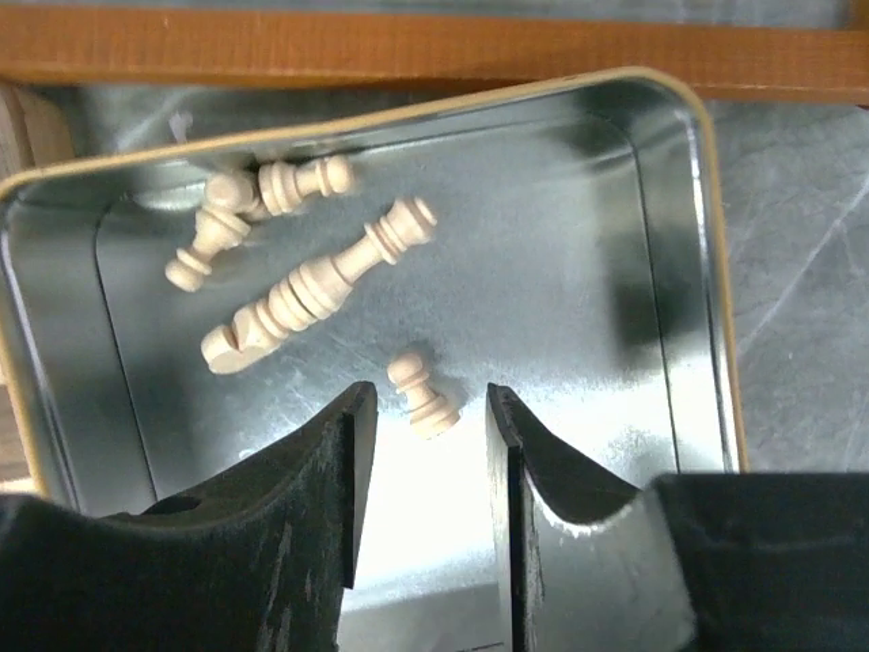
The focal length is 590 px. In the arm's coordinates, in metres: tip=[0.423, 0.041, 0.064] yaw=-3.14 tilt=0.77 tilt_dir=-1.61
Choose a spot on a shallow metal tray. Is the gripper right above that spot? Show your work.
Shallow metal tray: pixel (556, 299)
Spot straight below the gripper: (430, 362)
Gap right in the picture ≈ 0.043 m
Gap up in the picture ≈ 0.021 m
Picture right, in the arm's axes = (cos(yaw), sin(yaw)) = (cos(-3.14), sin(-3.14)) = (-1.000, -0.002)
Picture up, in the arm's axes = (-sin(yaw), cos(yaw)) = (0.002, -1.000)
Move = gap right * picture right + gap up * picture up = 0.043 * (-1.000, -0.002) + 0.021 * (0.002, -1.000) = (-0.043, -0.021) m
New position = tip + move = (0.423, 0.041) + (-0.043, -0.021) = (0.380, 0.020) m
Distance to move = sqrt((-0.043)^2 + (-0.021)^2) = 0.048 m
Lined up (within 0.02 m)? 0.048 >= 0.02, so no
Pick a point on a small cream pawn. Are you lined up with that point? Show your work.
Small cream pawn: pixel (432, 410)
Spot straight below the gripper: (430, 362)
Gap right in the picture ≈ 0.001 m
Gap up in the picture ≈ -0.014 m
Picture right, in the arm's axes = (cos(yaw), sin(yaw)) = (cos(-3.14), sin(-3.14)) = (-1.000, -0.002)
Picture up, in the arm's axes = (-sin(yaw), cos(yaw)) = (0.002, -1.000)
Move = gap right * picture right + gap up * picture up = 0.001 * (-1.000, -0.002) + (-0.014) * (0.002, -1.000) = (-0.001, 0.014) m
New position = tip + move = (0.423, 0.041) + (-0.001, 0.014) = (0.422, 0.055) m
Distance to move = sqrt((-0.001)^2 + 0.014^2) = 0.014 m
Lined up (within 0.02 m)? 0.014 < 0.02, so yes
